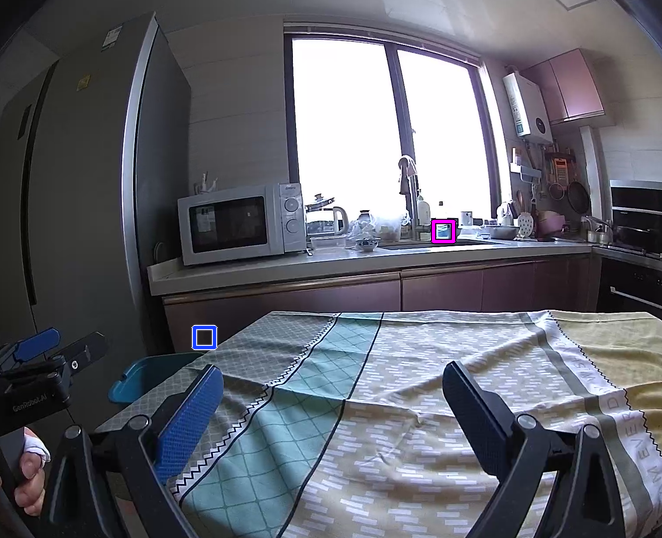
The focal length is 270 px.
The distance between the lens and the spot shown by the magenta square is 1365 mm.
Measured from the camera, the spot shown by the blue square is 712 mm away.
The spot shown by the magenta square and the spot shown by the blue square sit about 1244 mm from each other.
